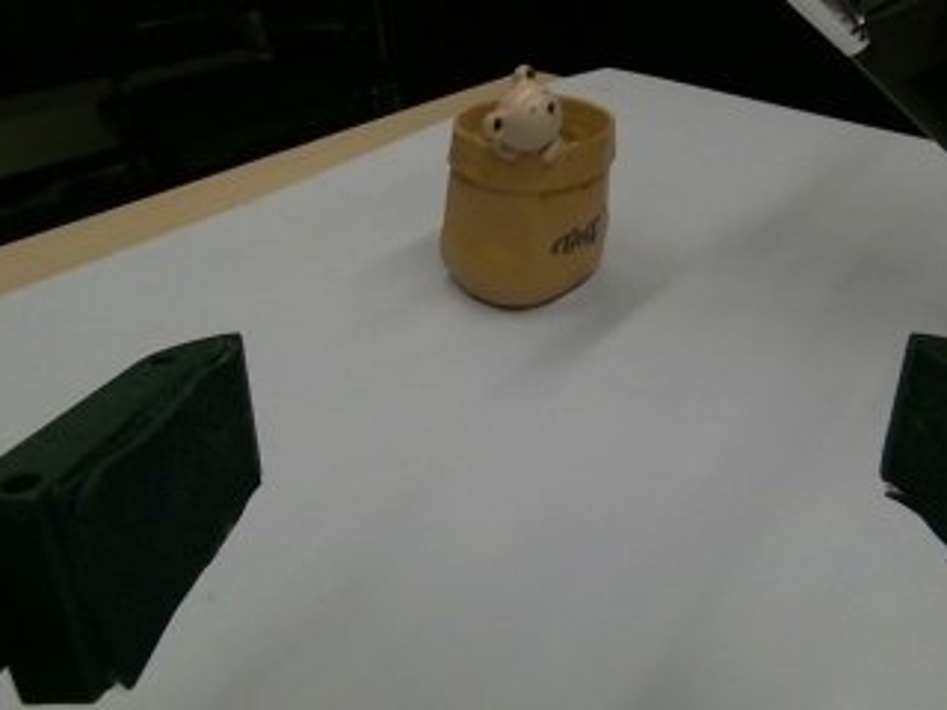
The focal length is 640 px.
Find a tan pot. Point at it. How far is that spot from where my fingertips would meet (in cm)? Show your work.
Where the fingertips would meet: at (584, 366), depth ≈ 11.2 cm
Tan pot: at (525, 208), depth ≈ 27.7 cm
Forward = object depth − fingertip depth = 27.7 − 11.2 = 16.5 cm
Right of the fingertips ≈ -1.1 cm
Down from the fingertips ≈ -6.5 cm
Total distance = √(forward² + right² + down²) = √(16.5² + (-1.1)² + (-6.5)²) = 17.8 cm
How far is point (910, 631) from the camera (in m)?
0.190
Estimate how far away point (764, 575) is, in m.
0.203
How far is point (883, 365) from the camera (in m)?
0.284
